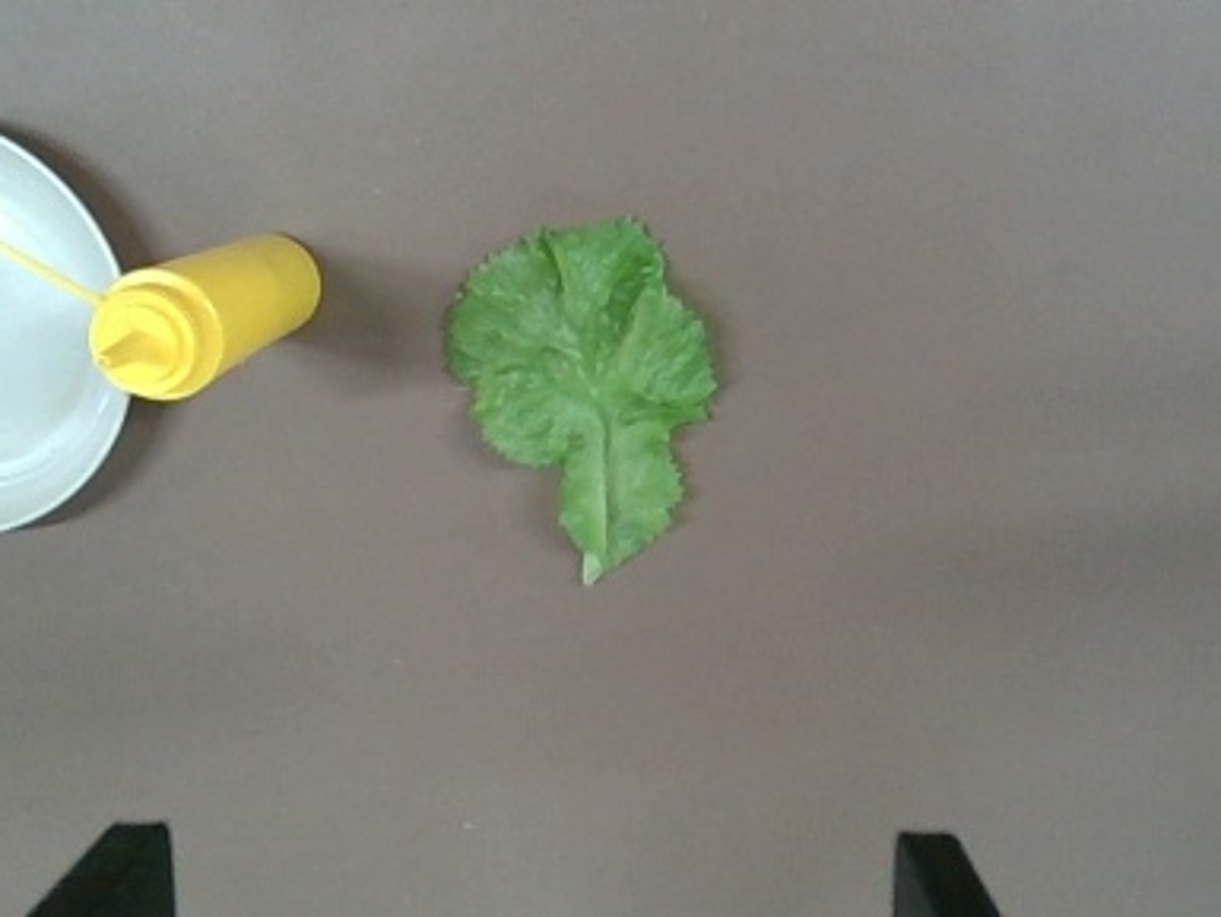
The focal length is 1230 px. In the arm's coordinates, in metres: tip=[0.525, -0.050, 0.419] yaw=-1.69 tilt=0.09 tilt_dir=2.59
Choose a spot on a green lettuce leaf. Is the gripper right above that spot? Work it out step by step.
Green lettuce leaf: at (578, 353)
Spot straight below the gripper: (628, 368)
Error right in the picture ≈ -0.023 m
Error up in the picture ≈ 0.006 m
Picture right, in the arm's axes = (cos(yaw), sin(yaw)) = (cos(-1.69), sin(-1.69)) = (-0.119, -0.993)
Picture up, in the arm's axes = (-sin(yaw), cos(yaw)) = (0.993, -0.119)
Move = error right × picture right + error up × picture up = -0.023 × (-0.119, -0.993) + 0.006 × (0.993, -0.119) = (0.009, 0.022) m
Target = tip + move = (0.525, -0.050) + (0.009, 0.022) = (0.534, -0.028) m
Length of the move = √(0.009² + 0.022²) = 0.024 m
Lined up (within 0.02 m)? 0.024 ≥ 0.02, so no
